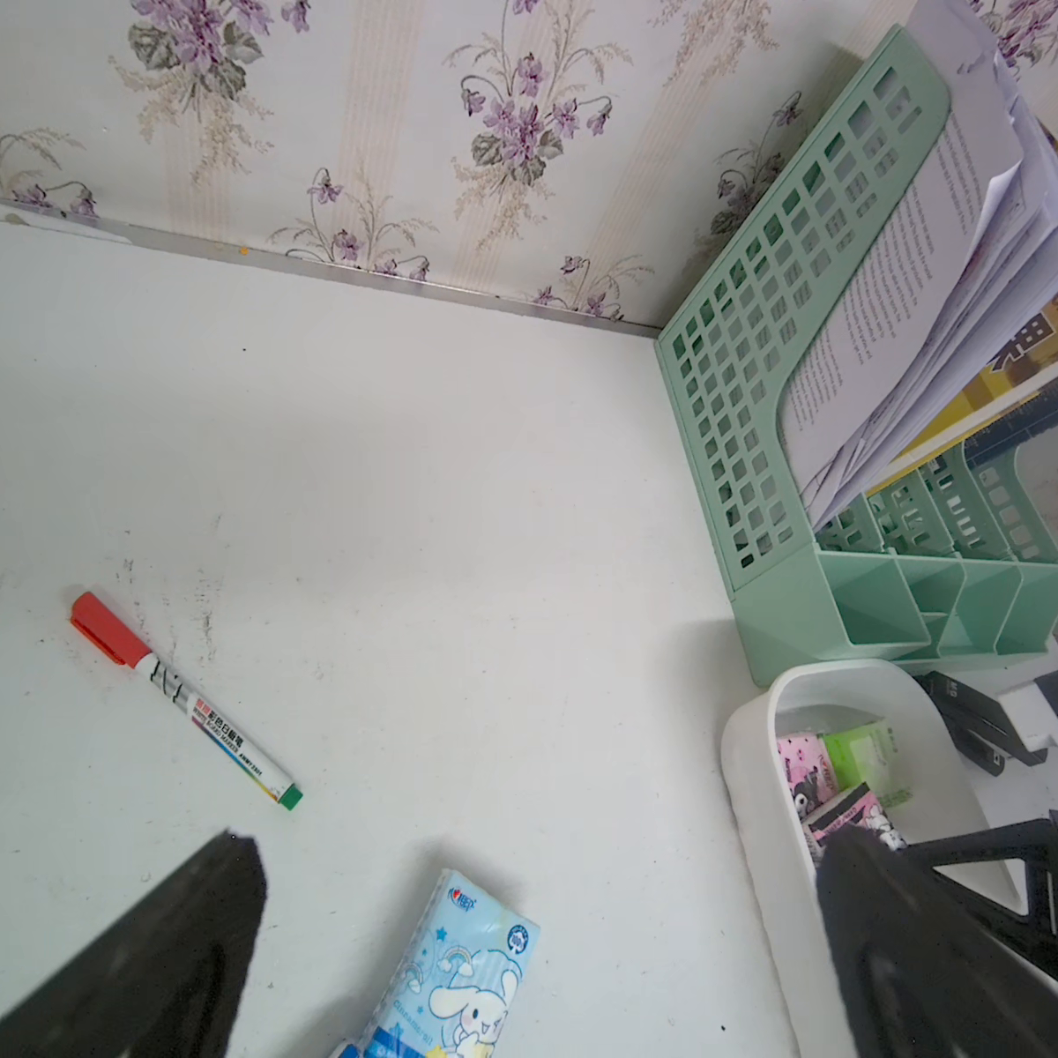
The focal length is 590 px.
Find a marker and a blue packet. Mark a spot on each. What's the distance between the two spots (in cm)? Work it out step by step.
Marker: at (117, 641), depth: about 29.0 cm
Blue packet: at (441, 1016), depth: about 26.0 cm
Difference in the image plane: about 22.1 cm
Depth difference = 29.0 - 26.0 = 3.0 cm
Straight-line distance = sqrt(difference in the image plane^2 + depth difference^2) = sqrt(22.1^2 + 3.0^2) = 22.3 cm
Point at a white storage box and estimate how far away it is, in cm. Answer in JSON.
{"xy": [834, 696], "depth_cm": 44.0}
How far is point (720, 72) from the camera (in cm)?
44.4
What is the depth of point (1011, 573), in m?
0.51
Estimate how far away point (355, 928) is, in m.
0.28
